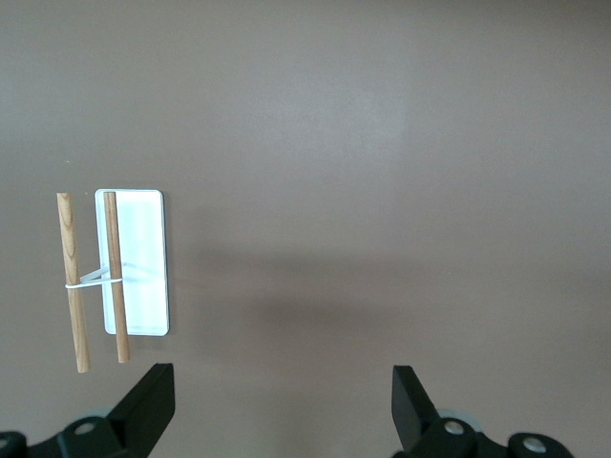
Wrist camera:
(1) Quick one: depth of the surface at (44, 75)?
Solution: approx. 548 millimeters
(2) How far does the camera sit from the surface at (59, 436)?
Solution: approx. 101 millimeters
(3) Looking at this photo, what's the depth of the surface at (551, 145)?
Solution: approx. 531 millimeters
